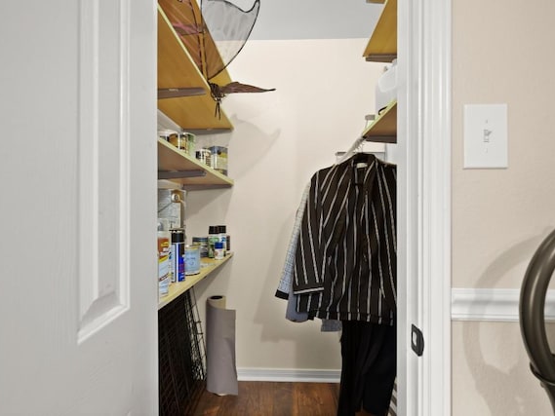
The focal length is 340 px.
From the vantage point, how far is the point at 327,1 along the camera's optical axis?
6.22 feet

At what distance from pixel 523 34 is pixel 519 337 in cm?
57

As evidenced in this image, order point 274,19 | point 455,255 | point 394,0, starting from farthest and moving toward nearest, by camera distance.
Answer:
point 274,19, point 394,0, point 455,255

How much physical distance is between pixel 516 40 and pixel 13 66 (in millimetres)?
794

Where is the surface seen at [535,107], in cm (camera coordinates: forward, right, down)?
(64, 48, -19)

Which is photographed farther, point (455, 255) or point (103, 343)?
point (455, 255)

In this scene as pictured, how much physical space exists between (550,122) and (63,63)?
0.80m

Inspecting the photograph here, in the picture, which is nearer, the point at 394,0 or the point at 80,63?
the point at 80,63

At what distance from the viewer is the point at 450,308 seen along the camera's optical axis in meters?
0.63

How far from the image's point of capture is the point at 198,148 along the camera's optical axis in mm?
2204

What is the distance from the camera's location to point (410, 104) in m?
0.68

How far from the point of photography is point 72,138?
406 millimetres

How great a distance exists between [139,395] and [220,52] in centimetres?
129

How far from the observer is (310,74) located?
7.14ft

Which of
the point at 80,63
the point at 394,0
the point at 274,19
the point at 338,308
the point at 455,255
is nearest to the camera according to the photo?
the point at 80,63

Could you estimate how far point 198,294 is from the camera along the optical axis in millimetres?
2156

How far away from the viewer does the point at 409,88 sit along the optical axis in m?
0.69

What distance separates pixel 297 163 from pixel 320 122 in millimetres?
301

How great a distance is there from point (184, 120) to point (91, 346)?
1743 millimetres

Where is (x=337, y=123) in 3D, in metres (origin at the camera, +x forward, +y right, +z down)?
(2.16, 0.39, -0.54)

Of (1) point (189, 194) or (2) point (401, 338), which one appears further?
(1) point (189, 194)

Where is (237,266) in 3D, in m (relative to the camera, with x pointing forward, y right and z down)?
(2.17, -0.26, 0.38)

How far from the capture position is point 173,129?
1953 millimetres
